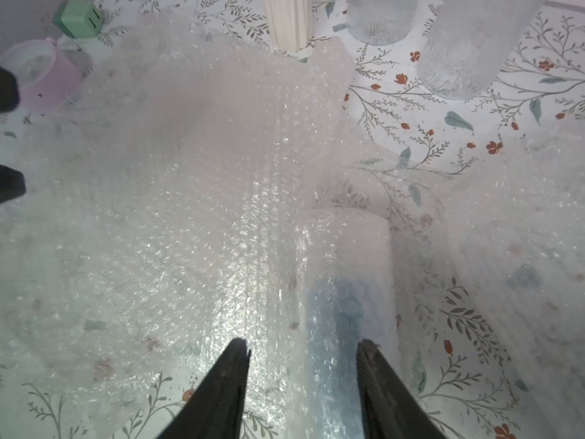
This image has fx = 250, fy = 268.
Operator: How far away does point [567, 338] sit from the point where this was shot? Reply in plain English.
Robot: Depth: 19 cm.
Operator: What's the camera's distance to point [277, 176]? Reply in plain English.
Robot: Roughly 27 cm.
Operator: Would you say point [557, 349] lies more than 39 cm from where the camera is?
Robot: no
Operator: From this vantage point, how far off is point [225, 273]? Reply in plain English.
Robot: Roughly 24 cm.
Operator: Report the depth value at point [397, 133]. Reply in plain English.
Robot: Somewhere near 27 cm.
